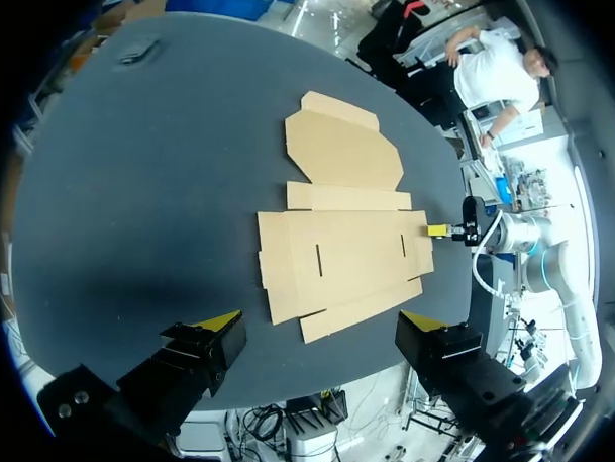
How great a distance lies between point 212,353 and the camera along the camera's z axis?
0.241ft

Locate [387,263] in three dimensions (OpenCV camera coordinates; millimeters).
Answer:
(142, 57, 358)

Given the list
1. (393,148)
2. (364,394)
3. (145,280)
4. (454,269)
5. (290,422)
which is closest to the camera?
(145,280)

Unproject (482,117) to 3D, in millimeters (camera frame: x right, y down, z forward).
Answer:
(2843, -1958, 2254)

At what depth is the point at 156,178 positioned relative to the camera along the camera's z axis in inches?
7.92

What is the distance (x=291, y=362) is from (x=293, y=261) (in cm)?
13.9

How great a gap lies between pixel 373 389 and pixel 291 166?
5.401 feet

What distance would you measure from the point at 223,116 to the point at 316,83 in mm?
209

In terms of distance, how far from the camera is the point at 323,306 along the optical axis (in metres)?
0.28

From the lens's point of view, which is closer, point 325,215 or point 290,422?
point 325,215

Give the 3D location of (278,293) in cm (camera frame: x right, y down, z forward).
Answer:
(-3.7, 7.7, 25.5)

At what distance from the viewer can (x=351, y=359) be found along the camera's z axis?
293mm

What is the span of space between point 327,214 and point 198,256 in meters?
0.19

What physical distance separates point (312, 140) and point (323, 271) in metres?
0.20

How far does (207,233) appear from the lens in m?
0.23

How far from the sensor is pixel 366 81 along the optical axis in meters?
0.44

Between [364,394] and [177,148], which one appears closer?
[177,148]

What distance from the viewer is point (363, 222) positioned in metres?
0.34

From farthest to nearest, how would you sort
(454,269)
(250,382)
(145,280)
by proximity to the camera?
1. (454,269)
2. (250,382)
3. (145,280)

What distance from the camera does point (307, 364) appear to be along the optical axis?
25.7 centimetres

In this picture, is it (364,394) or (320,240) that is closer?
(320,240)

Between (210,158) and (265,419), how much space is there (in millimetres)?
1125

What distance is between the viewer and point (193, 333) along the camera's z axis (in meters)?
0.08
